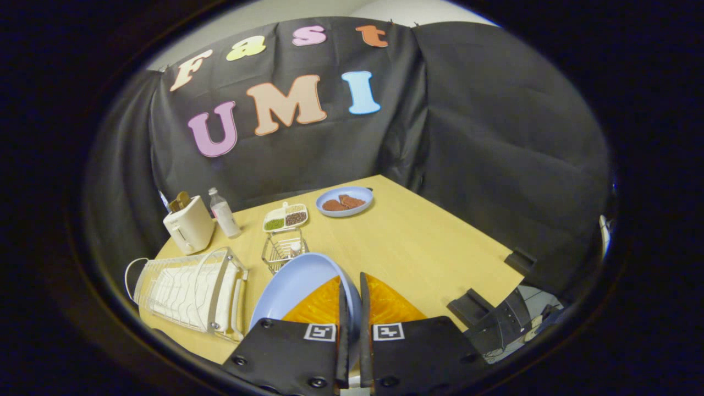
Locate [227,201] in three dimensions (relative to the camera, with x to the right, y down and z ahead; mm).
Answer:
(-717, -30, 836)

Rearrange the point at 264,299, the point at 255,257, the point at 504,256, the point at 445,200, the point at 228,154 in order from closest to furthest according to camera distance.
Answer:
the point at 264,299 → the point at 504,256 → the point at 255,257 → the point at 228,154 → the point at 445,200

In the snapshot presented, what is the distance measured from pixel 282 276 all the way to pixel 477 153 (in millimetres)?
973

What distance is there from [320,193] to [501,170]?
865 mm

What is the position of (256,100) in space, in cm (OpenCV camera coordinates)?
(-50.4, -61.4, 65.8)

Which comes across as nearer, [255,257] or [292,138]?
[255,257]

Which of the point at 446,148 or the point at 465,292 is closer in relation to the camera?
the point at 465,292

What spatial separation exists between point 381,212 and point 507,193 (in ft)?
2.09

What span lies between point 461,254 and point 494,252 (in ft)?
0.31

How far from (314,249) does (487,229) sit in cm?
87.1

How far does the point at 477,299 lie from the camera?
0.21 m

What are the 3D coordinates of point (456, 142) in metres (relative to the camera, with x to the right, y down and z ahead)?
(0.554, -0.398, 0.816)

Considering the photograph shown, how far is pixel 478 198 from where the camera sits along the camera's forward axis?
78.6 centimetres

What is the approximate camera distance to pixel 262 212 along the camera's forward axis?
0.69 metres

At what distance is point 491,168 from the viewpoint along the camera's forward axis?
2.203 feet

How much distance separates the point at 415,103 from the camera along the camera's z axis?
865 mm

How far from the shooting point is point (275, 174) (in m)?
0.86

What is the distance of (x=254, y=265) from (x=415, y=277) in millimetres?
396

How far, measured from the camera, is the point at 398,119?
0.89 m

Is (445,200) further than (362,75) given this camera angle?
Yes

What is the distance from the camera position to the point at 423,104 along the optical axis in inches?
34.80

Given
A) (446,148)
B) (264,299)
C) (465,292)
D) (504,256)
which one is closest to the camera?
(264,299)

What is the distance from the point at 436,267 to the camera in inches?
13.20
